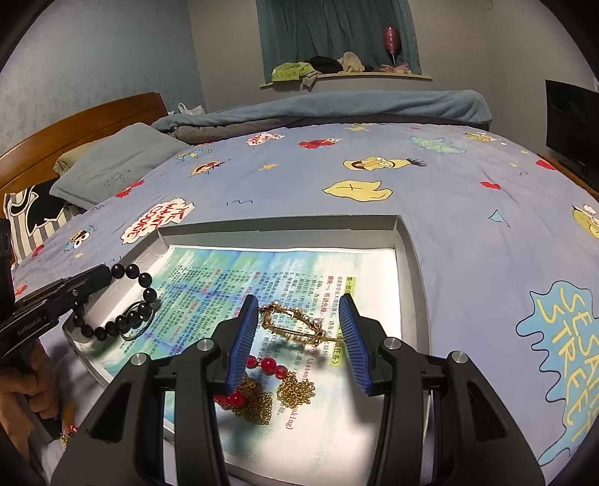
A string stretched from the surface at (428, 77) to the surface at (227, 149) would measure 77.1 inches.
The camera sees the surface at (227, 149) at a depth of 31.1 inches.
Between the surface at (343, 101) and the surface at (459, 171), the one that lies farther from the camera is the surface at (343, 101).
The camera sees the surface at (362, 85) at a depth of 66.1 inches.
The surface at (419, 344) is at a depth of 3.6 inches.
